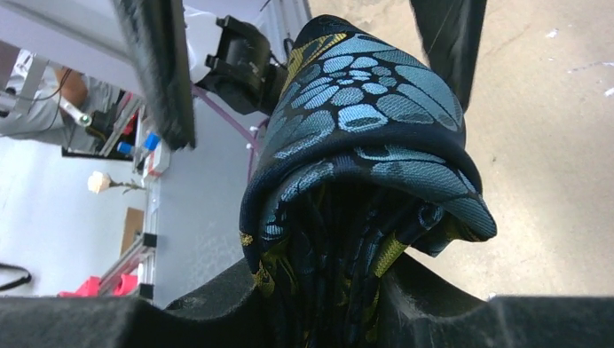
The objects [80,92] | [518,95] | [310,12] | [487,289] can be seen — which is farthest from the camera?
[80,92]

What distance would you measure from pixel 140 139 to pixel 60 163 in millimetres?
1558

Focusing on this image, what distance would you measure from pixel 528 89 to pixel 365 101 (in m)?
0.27

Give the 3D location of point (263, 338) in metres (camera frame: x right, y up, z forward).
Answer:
(-0.008, -0.032, 0.074)

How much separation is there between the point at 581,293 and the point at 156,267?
0.75 meters

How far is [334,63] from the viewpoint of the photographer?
101mm

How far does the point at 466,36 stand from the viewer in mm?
108

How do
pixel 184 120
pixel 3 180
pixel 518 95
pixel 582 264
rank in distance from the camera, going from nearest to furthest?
1. pixel 184 120
2. pixel 582 264
3. pixel 518 95
4. pixel 3 180

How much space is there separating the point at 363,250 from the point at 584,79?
0.895 feet

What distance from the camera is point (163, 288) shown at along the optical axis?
739 mm

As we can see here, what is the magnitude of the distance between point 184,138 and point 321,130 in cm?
4.5

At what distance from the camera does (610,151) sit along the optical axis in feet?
0.79

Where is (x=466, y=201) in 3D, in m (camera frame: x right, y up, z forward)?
(0.033, -0.006, 0.078)

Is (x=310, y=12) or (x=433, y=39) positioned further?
(x=310, y=12)

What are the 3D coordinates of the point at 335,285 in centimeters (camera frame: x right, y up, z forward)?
(0.7, -2.7, 9.3)

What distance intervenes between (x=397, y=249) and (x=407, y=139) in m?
0.03

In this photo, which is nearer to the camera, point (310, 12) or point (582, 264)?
point (582, 264)

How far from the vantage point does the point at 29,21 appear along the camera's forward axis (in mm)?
646

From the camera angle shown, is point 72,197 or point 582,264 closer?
point 582,264

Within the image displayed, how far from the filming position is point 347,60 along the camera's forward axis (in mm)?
101

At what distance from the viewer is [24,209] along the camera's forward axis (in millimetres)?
2284

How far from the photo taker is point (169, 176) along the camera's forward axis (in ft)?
2.90

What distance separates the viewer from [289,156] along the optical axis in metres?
0.08
